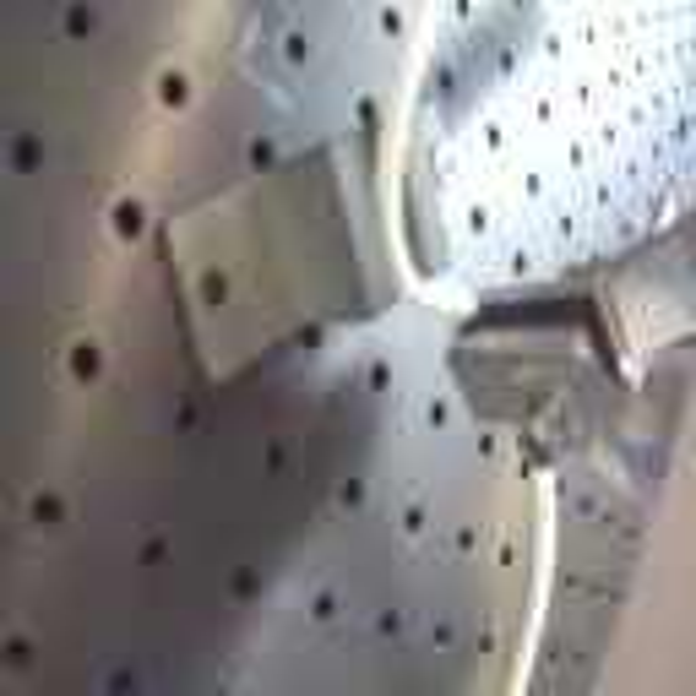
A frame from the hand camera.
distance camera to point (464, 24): 18 cm
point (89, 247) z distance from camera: 11 cm
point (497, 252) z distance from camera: 19 cm
